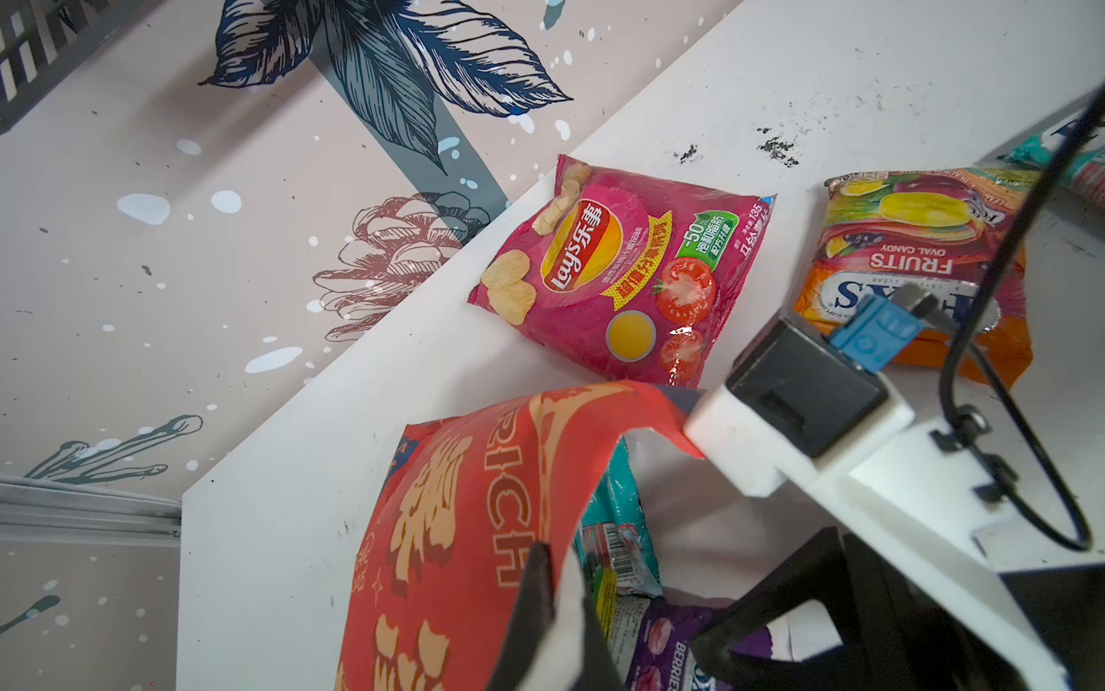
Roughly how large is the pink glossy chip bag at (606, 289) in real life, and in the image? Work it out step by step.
Real size ~ 18.5 cm
Endpoints: (574, 360), (657, 179)
Size in pixels = sqrt((657 - 574)**2 + (360 - 179)**2) = 199 px
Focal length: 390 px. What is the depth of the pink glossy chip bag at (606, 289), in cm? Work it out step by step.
Distance = focal length * real size / size in pixels = 390 * 18.5 / 199 = 36.3 cm
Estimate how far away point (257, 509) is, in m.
0.470
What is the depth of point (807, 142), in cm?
39.9
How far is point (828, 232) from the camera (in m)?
0.325
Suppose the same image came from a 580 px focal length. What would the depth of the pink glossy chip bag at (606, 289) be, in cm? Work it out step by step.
Distance = focal length * real size / size in pixels = 580 * 18.5 / 199 = 53.9 cm
